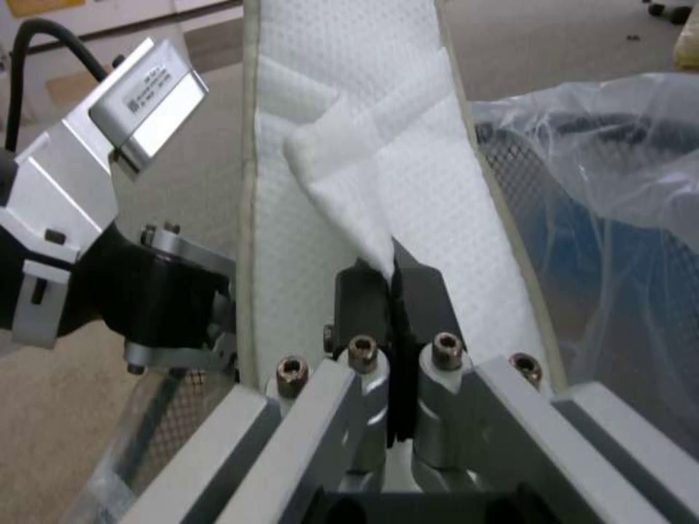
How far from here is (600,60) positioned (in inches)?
57.20

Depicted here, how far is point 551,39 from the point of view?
1.771 m

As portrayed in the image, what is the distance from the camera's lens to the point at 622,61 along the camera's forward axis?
139.6 centimetres

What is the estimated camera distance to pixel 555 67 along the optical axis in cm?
148.3

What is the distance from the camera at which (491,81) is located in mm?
1496

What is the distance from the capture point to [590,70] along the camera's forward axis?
1.386 metres

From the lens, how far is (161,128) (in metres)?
0.142

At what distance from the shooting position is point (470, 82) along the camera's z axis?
153.2 cm
